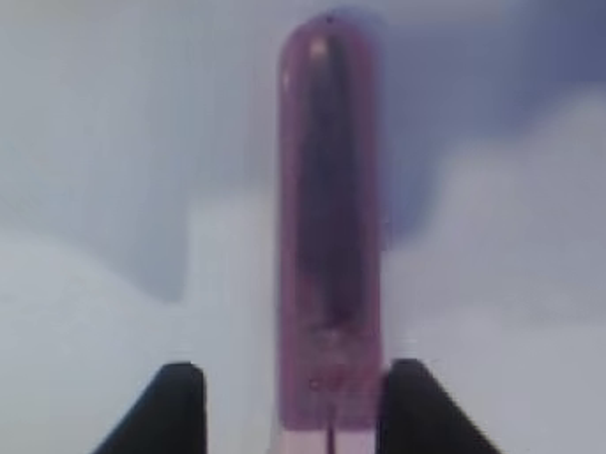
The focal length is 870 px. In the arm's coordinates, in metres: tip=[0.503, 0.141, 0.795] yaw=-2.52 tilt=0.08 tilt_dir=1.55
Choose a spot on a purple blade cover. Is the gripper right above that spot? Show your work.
Purple blade cover: pixel (329, 294)
Spot straight below the gripper: (298, 314)
Gap right in the picture ≈ 0.005 m
Gap up in the picture ≈ 0.004 m
Picture right, in the arm's axes = (cos(yaw), sin(yaw)) = (cos(-2.52), sin(-2.52)) = (-0.813, -0.582)
Picture up, in the arm's axes = (-sin(yaw), cos(yaw)) = (0.582, -0.813)
Move = gap right · picture right + gap up · picture up = 0.005 · (-0.813, -0.582) + 0.004 · (0.582, -0.813) = (-0.002, -0.006) m
Target = tip + move = (0.503, 0.141) + (-0.002, -0.006) = (0.501, 0.135) m
Length of the move = √((-0.002)² + (-0.006)²) = 0.006 m
Lined up (within 0.02 m)? 0.006 < 0.02, so yes
